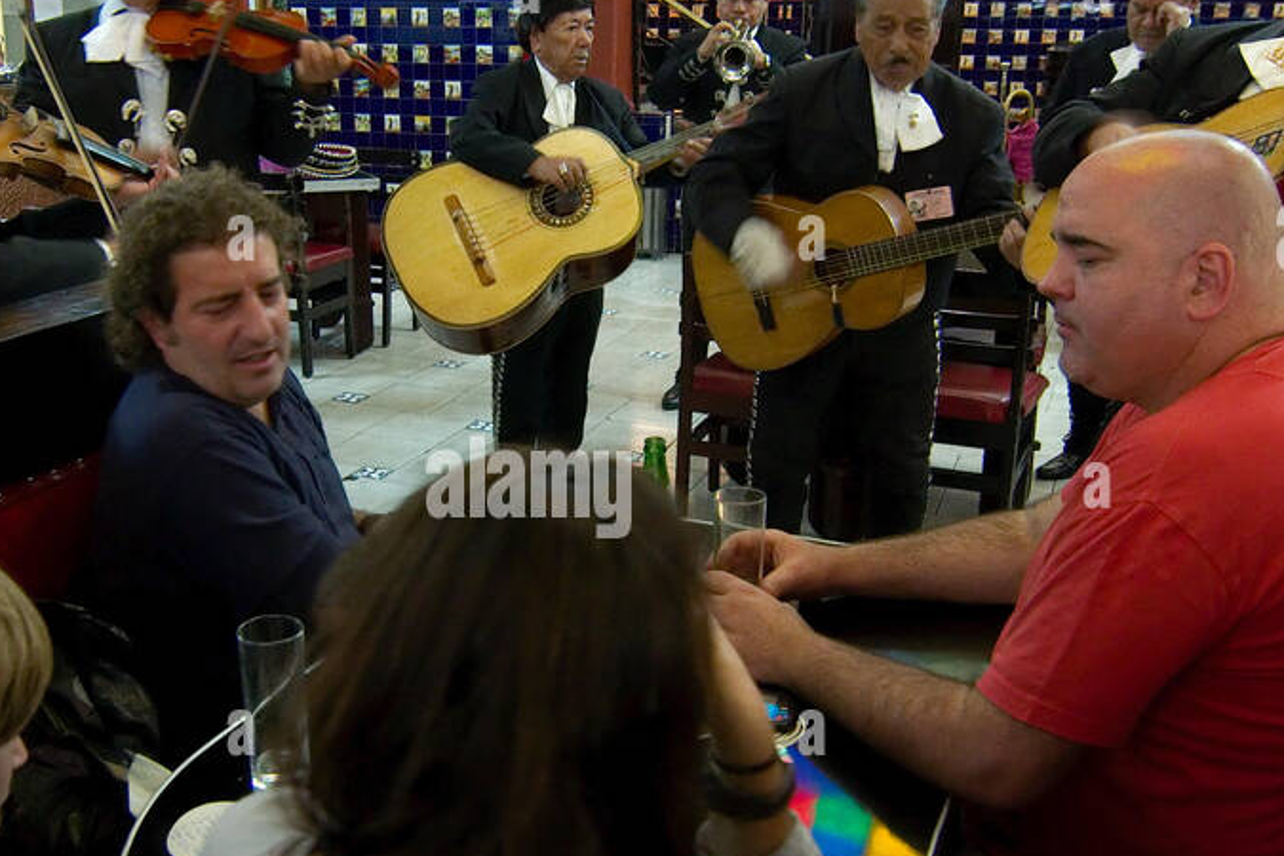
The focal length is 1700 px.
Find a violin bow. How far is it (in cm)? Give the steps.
Location: (69, 122)
Edge pixels: (25, 18), (115, 236)
Apparent span = sqrt((115 - 25)**2 + (236 - 18)**2) = 236 px
Actual span ~ 39.1 cm
Distance = focal length * actual span / apparent span = 1700 * 39.1 / 236 = 281.7 cm
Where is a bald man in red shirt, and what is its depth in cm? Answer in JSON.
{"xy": [1147, 622], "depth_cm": 143.2}
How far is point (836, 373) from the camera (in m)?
3.030
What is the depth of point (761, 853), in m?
1.275
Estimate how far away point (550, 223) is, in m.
3.324
